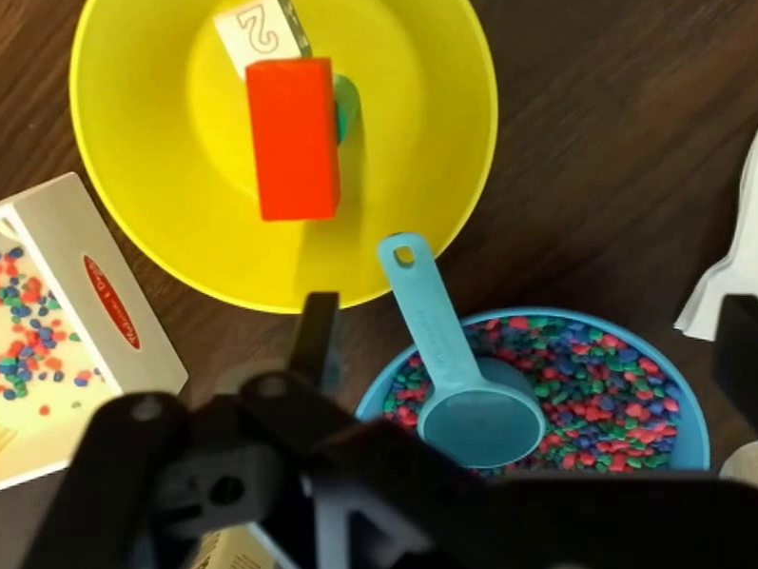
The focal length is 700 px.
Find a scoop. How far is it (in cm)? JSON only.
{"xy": [480, 414], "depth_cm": 33.9}
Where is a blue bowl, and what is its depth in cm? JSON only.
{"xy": [691, 445], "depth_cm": 33.9}
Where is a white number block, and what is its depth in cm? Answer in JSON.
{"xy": [261, 31], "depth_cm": 30.5}
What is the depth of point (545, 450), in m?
0.367
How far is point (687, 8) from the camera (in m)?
0.329
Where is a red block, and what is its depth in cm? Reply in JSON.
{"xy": [290, 93], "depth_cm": 25.5}
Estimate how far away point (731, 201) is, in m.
0.359
